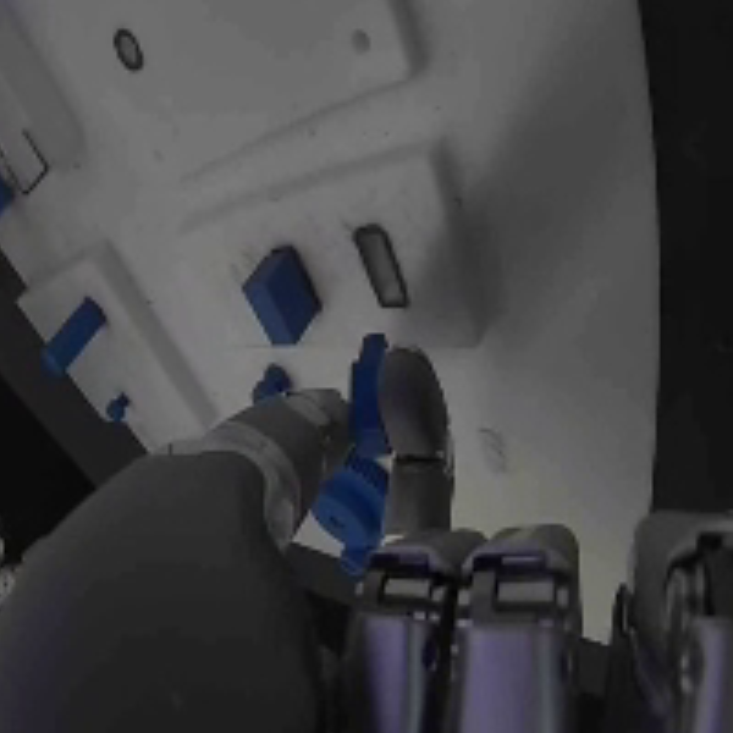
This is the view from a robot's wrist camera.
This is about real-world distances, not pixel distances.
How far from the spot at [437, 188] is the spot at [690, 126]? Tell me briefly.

Roughly 63 millimetres in a straight line.

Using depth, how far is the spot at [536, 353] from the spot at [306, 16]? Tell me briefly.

About 101 millimetres, straight-line.

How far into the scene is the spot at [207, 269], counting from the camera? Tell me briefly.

Estimated at 195 millimetres.

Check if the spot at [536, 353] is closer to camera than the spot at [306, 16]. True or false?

False.

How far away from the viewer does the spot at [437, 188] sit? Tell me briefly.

Around 127 millimetres.

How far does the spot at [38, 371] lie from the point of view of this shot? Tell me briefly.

488 millimetres or so.

